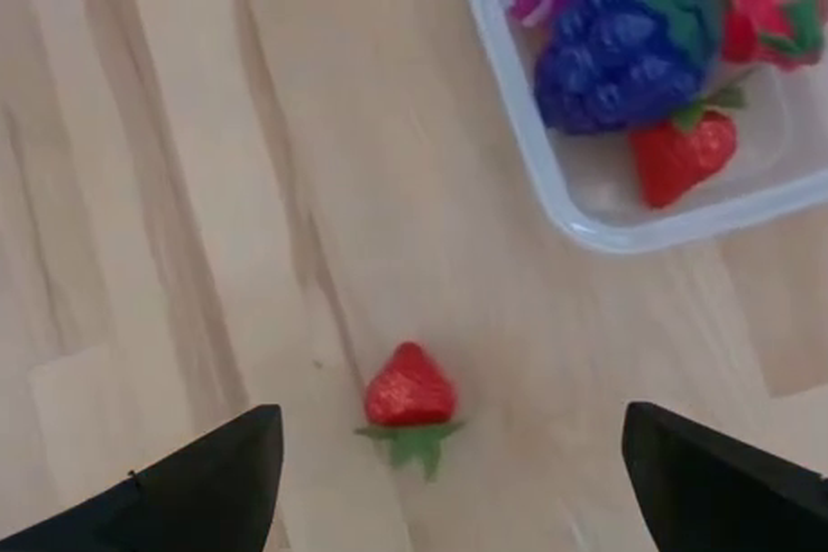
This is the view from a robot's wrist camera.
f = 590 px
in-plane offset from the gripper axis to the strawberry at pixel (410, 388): 6 mm to the left, then 32 mm down.
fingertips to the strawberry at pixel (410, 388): 86 mm.
